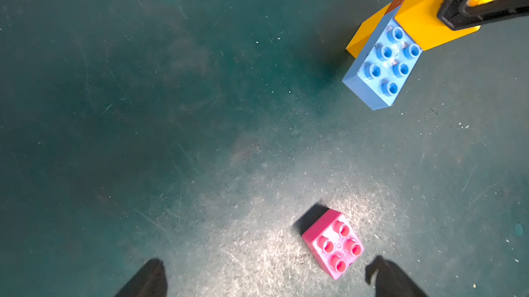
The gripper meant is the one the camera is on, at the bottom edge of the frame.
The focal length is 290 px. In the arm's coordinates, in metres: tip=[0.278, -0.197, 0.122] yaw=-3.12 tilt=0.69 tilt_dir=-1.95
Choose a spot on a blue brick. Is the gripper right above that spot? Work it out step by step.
Blue brick: at (379, 73)
Going straight down, the gripper lands at: (222, 221)
Offset right in the picture ≈ 0.087 m
Offset up in the picture ≈ 0.089 m
Picture right, in the arm's axes = (cos(yaw), sin(yaw)) = (cos(-3.12), sin(-3.12)) = (-1.000, -0.022)
Picture up, in the arm's axes = (-sin(yaw), cos(yaw)) = (0.022, -1.000)
Move = offset right × picture right + offset up × picture up = 0.087 × (-1.000, -0.022) + 0.089 × (0.022, -1.000) = (-0.085, -0.091) m
Goal = tip + move = (0.278, -0.197) + (-0.085, -0.091) = (0.193, -0.288) m
Length of the move = √((-0.085)² + (-0.091)²) = 0.125 m
Lined up (within 0.02 m)? 0.125 ≥ 0.02, so no
